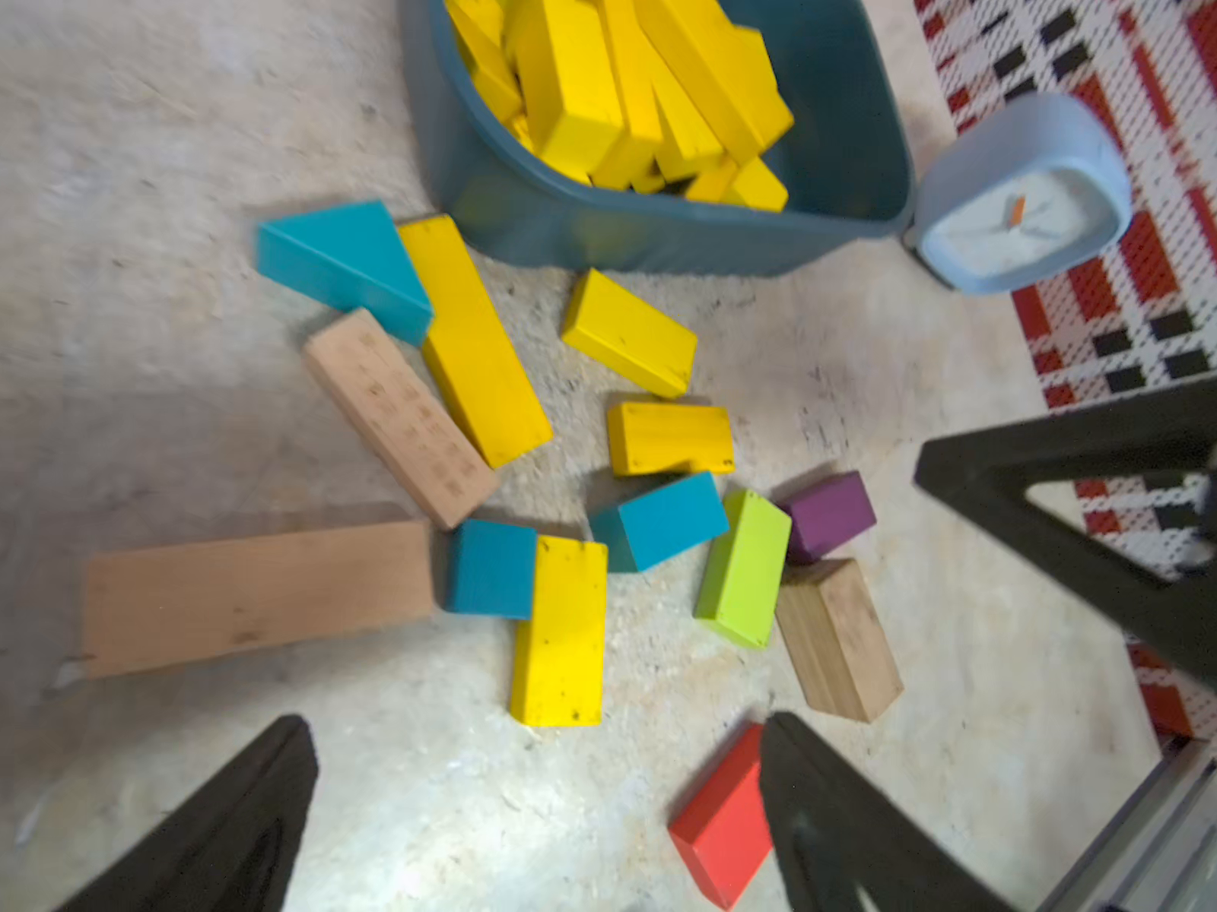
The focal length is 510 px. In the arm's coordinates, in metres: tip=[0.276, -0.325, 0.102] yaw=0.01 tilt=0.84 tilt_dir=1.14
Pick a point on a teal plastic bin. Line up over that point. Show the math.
Teal plastic bin: at (528, 216)
Spot straight below the gripper: (419, 679)
Error right in the picture ≈ 0.019 m
Error up in the picture ≈ 0.145 m
Picture right, in the arm's axes = (cos(yaw), sin(yaw)) = (cos(0.01), sin(0.01)) = (1.000, 0.010)
Picture up, in the arm's axes = (-sin(yaw), cos(yaw)) = (-0.010, 1.000)
Move = error right * picture right + error up * picture up = 0.019 * (1.000, 0.010) + 0.145 * (-0.010, 1.000) = (0.018, 0.145) m
Target = tip + move = (0.276, -0.325) + (0.018, 0.145) = (0.294, -0.180) m
Length of the move = sqrt(0.018^2 + 0.145^2) = 0.146 m
Lined up to begin with (within 0.02 m)? 0.146 >= 0.02, so no
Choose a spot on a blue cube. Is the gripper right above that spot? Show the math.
Blue cube: at (492, 574)
Spot straight below the gripper: (419, 679)
Error right in the picture ≈ 0.020 m
Error up in the picture ≈ 0.032 m
Picture right, in the arm's axes = (cos(yaw), sin(yaw)) = (cos(0.01), sin(0.01)) = (1.000, 0.010)
Picture up, in the arm's axes = (-sin(yaw), cos(yaw)) = (-0.010, 1.000)
Move = error right * picture right + error up * picture up = 0.020 * (1.000, 0.010) + 0.032 * (-0.010, 1.000) = (0.020, 0.032) m
Target = tip + move = (0.276, -0.325) + (0.020, 0.032) = (0.296, -0.293) m
Length of the move = sqrt(0.020^2 + 0.032^2) = 0.038 m
Lined up (within 0.02 m)? 0.038 >= 0.02, so no
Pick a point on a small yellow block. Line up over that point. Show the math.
Small yellow block: at (624, 334)
Spot straight below the gripper: (419, 679)
Error right in the picture ≈ 0.077 m
Error up in the picture ≈ 0.127 m
Picture right, in the arm's axes = (cos(yaw), sin(yaw)) = (cos(0.01), sin(0.01)) = (1.000, 0.010)
Picture up, in the arm's axes = (-sin(yaw), cos(yaw)) = (-0.010, 1.000)
Move = error right * picture right + error up * picture up = 0.077 * (1.000, 0.010) + 0.127 * (-0.010, 1.000) = (0.076, 0.128) m
Target = tip + move = (0.276, -0.325) + (0.076, 0.128) = (0.352, -0.197) m
Length of the move = sqrt(0.076^2 + 0.128^2) = 0.149 m
Lined up to begin with (within 0.02 m)? 0.149 >= 0.02, so no
